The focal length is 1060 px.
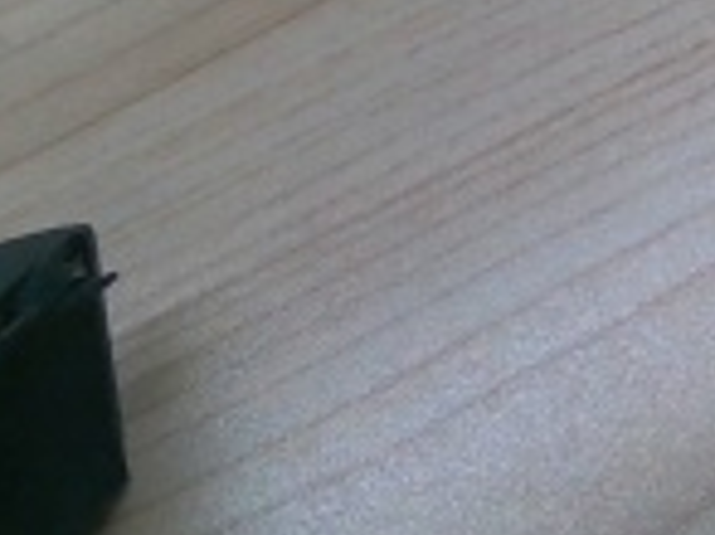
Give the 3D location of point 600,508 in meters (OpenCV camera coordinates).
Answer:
(0.022, 0.022, 0.094)

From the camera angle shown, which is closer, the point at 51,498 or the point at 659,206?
the point at 51,498

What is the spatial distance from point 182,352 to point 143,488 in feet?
0.04

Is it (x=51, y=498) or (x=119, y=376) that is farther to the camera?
(x=119, y=376)

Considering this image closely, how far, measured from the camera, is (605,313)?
0.330 feet

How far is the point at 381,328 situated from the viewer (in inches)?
4.07

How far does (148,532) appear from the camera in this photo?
100 millimetres

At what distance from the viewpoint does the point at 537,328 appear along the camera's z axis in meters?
0.10

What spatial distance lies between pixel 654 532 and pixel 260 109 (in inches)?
2.31

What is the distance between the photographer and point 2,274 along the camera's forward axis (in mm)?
82

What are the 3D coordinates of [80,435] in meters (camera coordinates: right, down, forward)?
(-0.021, 0.013, 0.086)

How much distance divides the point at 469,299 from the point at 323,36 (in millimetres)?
35

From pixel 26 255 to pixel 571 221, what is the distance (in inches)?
1.99

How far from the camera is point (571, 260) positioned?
0.338 ft

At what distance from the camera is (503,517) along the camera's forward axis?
3.75 inches

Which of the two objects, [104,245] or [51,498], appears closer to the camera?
[51,498]

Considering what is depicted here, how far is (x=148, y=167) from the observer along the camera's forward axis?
0.11m

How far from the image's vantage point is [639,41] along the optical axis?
0.365ft

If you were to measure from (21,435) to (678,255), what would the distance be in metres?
0.06

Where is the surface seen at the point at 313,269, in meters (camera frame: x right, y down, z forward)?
(-0.004, 0.000, 0.107)

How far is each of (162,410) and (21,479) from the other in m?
0.03
